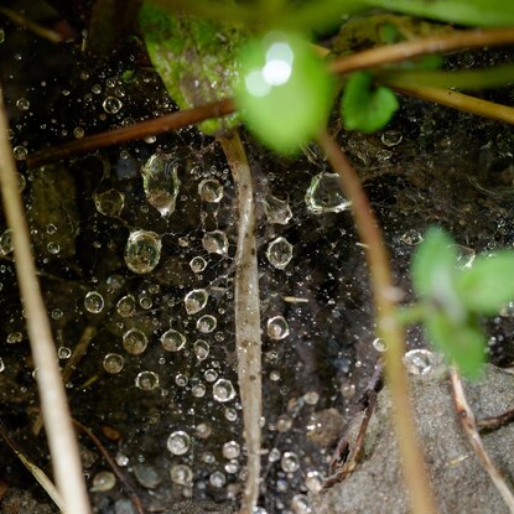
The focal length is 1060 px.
[request] how far between the brown twig at (133, 133) and the water droplet at (161, 183)
In centimeters, please.
[reply] About 1.0 cm apart.
[request] dist pixel (393, 196) to the green leaf at (284, 91), in centimeters?
[reply] Around 2.8 cm.
[request] The brown twig at (133, 133) — depth, in centimeters?
[reply] It's roughly 8.5 cm from the lens.
[request] How far away does the green leaf at (284, 91) sit from the point where this was shot, in centimeters?
[reply] I'd say 6.8 cm.
[request] What's the depth of the tiny water bead at (326, 195) in this frame, in centimeters?
[reply] Roughly 9.1 cm.
[request] Depth estimate for pixel (102, 227), please. In centimeters, please.
[reply] Approximately 9.5 cm.
[request] In this image, is the water droplet at (161, 183) over 20 cm away from the camera?
[reply] no
